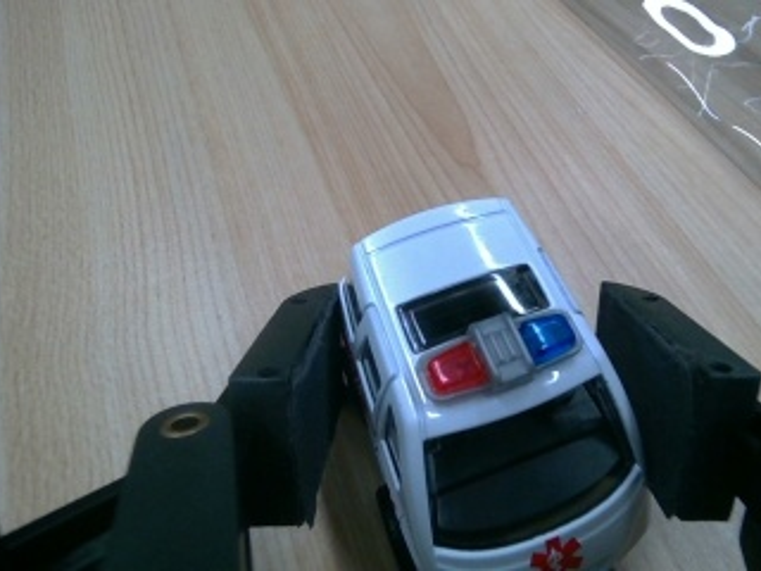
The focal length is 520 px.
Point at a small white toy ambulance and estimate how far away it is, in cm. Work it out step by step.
Location: (502, 429)
Endpoints: (369, 421), (613, 367)
Size in the image = √((613 - 369)² + (421 - 367)²) = 250 px
True size ≈ 3.8 cm
Depth = focal length × true size / size in the image = 520 × 3.8 / 250 = 7.9 cm
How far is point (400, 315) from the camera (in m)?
0.081
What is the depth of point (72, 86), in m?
0.172
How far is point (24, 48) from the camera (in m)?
0.184
